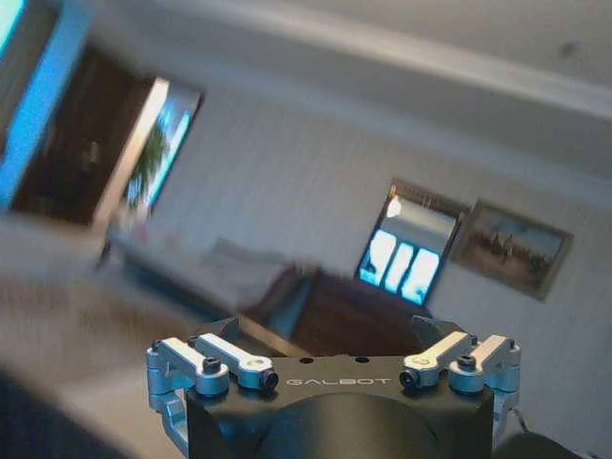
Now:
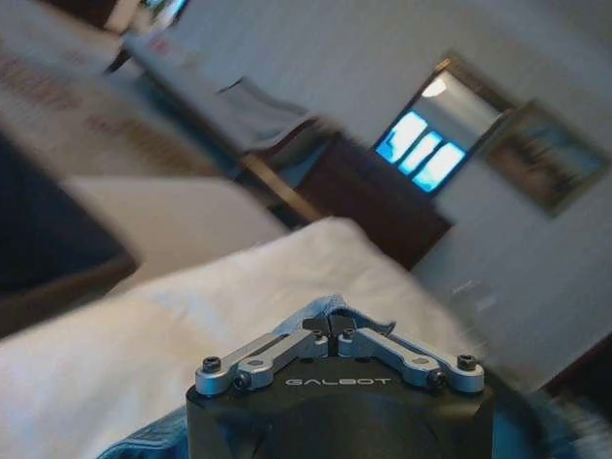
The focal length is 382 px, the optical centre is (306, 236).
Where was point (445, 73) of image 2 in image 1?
[396, 198]
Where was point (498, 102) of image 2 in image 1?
[450, 210]
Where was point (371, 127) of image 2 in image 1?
[347, 257]
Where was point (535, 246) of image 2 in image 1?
[538, 330]
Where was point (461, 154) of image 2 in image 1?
[437, 257]
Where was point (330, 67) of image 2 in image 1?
[296, 215]
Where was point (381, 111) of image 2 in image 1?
[351, 241]
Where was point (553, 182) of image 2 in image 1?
[527, 266]
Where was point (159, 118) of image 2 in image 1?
[147, 297]
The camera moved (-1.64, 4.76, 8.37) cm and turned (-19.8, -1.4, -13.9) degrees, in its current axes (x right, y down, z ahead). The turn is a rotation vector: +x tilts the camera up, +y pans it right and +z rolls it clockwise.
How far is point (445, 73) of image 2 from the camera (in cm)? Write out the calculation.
Same point in image 1: (396, 198)
Lens distortion: small
Without the rotation = (396, 198) rotated by (19.8, 1.4, 13.9) degrees = (439, 82)
Parallax in y = 82 − 73 = 9 px, too small to triangulate
Depth ≈ 312.9 cm
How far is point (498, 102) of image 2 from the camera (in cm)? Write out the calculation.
Same point in image 1: (450, 210)
Lens distortion: small
Without the rotation = (450, 210) rotated by (19.8, 1.4, 13.9) degrees = (491, 110)
Parallax in y = 110 − 102 = 8 px, too small to triangulate
Depth ≈ 305.7 cm
